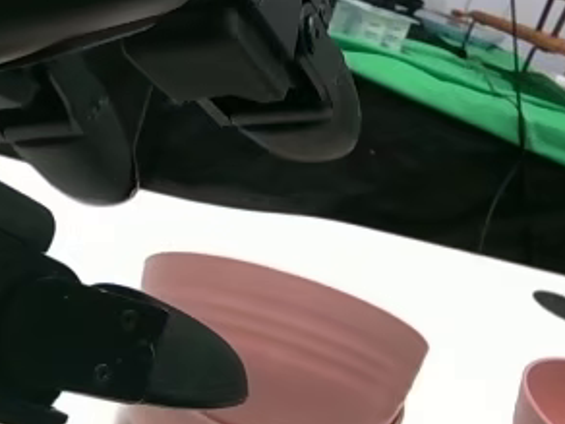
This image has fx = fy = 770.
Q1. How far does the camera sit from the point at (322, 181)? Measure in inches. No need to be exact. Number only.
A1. 41

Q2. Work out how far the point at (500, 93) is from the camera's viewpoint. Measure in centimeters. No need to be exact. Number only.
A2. 114

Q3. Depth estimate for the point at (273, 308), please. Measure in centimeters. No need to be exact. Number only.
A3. 29

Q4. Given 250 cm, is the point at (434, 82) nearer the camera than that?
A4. Yes

